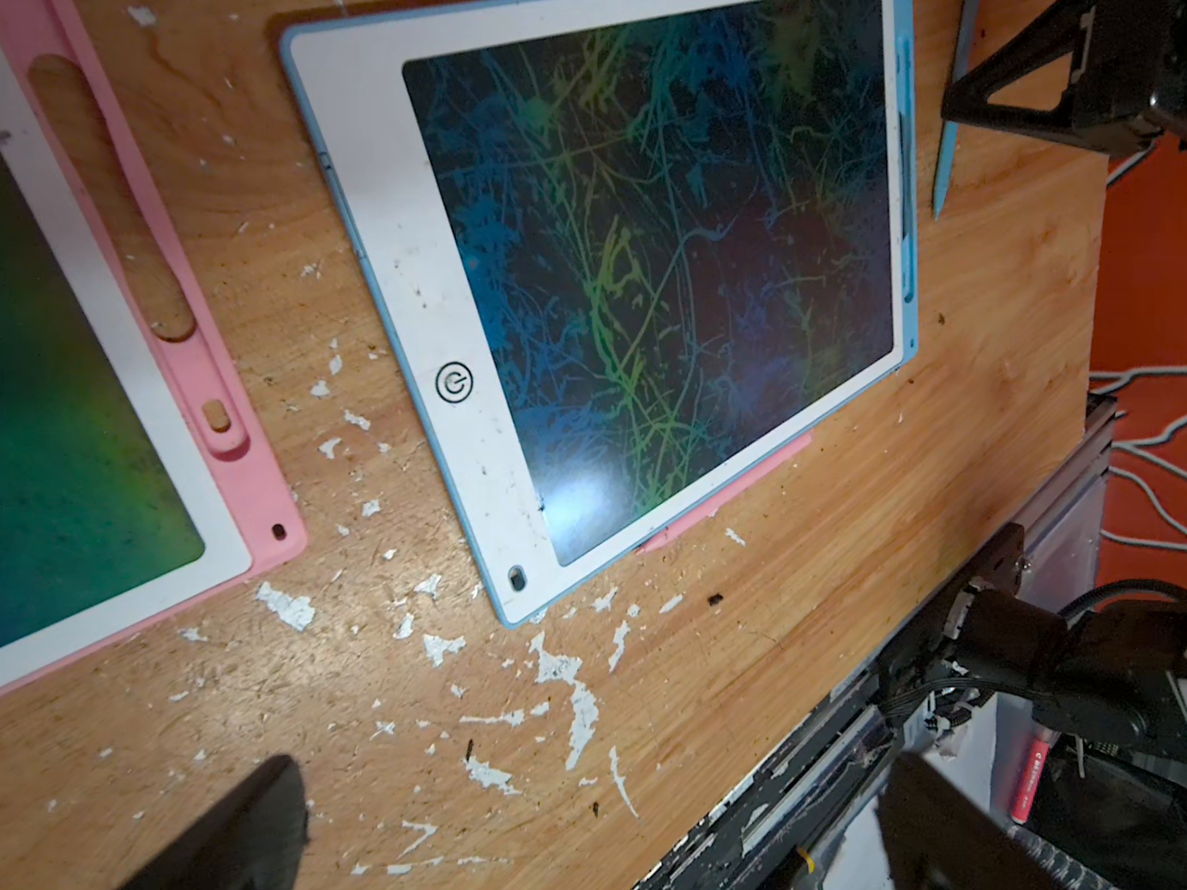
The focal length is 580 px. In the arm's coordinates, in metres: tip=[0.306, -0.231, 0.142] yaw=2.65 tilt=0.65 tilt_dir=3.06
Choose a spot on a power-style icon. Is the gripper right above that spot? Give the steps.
Power-style icon: pixel (455, 381)
Spot straight below the gripper: (384, 548)
Gap right in the image ≈ 0.026 m
Gap up in the image ≈ 0.051 m
Image right, in the arm's axes = (cos(yaw), sin(yaw)) = (cos(2.65), sin(2.65)) = (-0.882, 0.472)
Image up, in the arm's axes = (-sin(yaw), cos(yaw)) = (-0.472, -0.882)
Move = gap right × image right + gap up × image up = 0.026 × (-0.882, 0.472) + 0.051 × (-0.472, -0.882) = (-0.047, -0.033) m
New position = tip + move = (0.306, -0.231) + (-0.047, -0.033) = (0.259, -0.264) m
Distance to move = √((-0.047)² + (-0.033)²) = 0.057 m
Lined up (within 0.02 m)? 0.057 ≥ 0.02, so no
